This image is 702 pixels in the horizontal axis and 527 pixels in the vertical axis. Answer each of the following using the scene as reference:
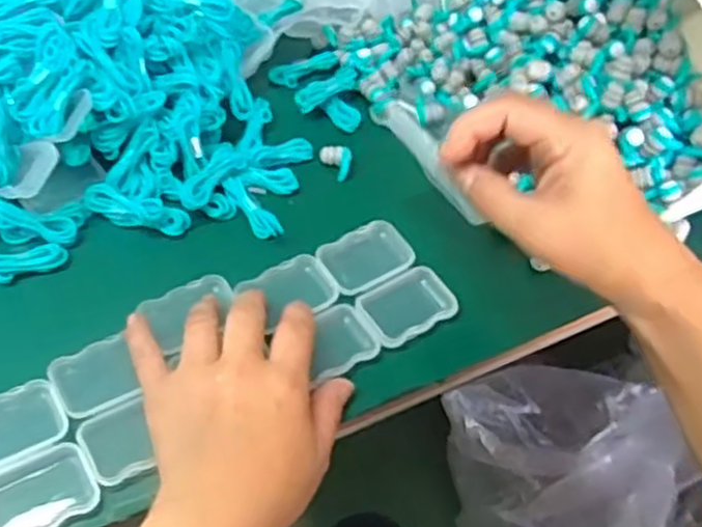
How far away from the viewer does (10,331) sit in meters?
0.425

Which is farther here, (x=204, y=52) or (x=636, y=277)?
(x=204, y=52)

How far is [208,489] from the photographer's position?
1.010ft

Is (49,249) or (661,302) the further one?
(49,249)

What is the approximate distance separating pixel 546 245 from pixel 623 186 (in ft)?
0.142

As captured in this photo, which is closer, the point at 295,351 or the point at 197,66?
the point at 295,351

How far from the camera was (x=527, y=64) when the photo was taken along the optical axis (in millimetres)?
513

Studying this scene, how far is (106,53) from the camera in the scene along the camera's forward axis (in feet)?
1.465

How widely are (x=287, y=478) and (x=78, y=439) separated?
10.9 centimetres

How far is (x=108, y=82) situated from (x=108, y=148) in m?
0.040

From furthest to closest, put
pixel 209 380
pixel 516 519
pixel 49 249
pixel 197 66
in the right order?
pixel 516 519 → pixel 197 66 → pixel 49 249 → pixel 209 380

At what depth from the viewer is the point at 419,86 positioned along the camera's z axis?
1.806 feet

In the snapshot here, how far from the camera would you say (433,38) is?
569 mm

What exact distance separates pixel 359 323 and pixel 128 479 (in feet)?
0.505

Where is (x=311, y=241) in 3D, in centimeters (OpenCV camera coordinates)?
(-2.7, -1.4, 47.7)

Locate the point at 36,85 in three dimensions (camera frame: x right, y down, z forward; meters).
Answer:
(-0.184, -0.104, 0.420)

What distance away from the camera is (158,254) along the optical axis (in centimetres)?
46.2

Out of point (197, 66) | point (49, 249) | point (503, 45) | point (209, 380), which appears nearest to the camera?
point (209, 380)

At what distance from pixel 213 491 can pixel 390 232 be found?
217 mm

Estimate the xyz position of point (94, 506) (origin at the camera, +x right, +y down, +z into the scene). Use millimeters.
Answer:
(-123, 117, 341)

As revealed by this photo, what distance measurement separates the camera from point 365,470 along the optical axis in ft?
3.984

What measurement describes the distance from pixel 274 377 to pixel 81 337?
0.540ft

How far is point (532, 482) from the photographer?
3.574ft
